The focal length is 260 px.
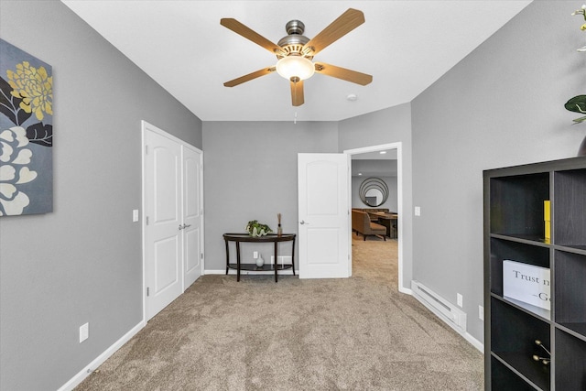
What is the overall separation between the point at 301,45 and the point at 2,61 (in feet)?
5.19

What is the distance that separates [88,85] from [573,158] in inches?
113

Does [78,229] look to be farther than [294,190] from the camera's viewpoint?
No

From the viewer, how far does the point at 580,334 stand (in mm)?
1027

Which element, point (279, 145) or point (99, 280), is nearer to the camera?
point (99, 280)

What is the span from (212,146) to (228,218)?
1213 mm

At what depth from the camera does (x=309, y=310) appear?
115 inches

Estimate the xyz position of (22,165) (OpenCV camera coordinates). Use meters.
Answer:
(-1.45, -0.16, 1.41)

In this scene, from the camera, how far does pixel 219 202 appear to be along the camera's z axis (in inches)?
170

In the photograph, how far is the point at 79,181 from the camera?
185cm

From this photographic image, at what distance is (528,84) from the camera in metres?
1.73

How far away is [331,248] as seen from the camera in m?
4.07

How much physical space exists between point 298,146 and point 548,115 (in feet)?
10.2

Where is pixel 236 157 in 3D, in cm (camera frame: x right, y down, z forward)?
(-92, -62, 432)

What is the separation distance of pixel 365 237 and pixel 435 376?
5746mm

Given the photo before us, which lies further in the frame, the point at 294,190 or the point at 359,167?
the point at 359,167

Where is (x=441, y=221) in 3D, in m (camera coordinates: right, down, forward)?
(1.55, 0.27, 2.74)

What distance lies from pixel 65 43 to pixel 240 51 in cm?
118

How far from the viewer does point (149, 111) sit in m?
2.73

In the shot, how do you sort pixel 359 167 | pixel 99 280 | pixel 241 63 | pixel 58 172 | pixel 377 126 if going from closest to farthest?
pixel 58 172
pixel 99 280
pixel 241 63
pixel 377 126
pixel 359 167

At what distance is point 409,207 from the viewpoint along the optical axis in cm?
344

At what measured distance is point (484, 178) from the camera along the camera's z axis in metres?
1.49

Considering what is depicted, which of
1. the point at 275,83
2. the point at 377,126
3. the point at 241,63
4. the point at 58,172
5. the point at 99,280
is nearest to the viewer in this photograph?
the point at 58,172
